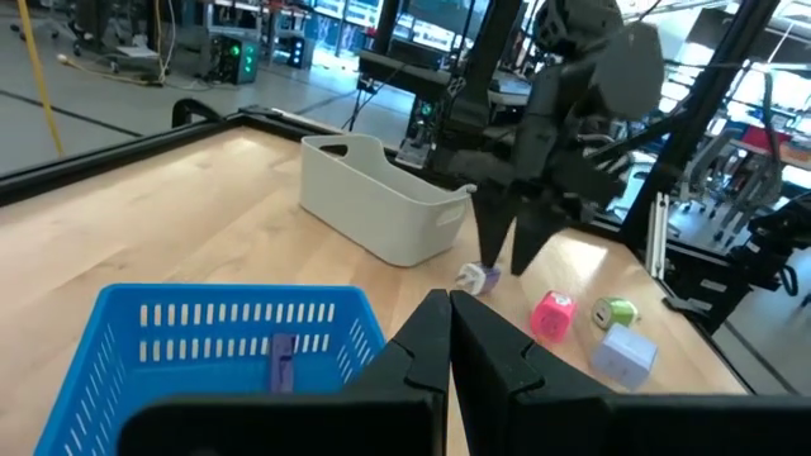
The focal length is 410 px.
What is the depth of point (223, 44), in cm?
406.5
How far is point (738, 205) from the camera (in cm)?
324.0
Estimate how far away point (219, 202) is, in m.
0.47
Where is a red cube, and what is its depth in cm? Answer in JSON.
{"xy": [553, 314], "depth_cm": 39.7}
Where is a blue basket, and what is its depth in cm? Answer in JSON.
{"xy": [175, 337], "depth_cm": 25.2}
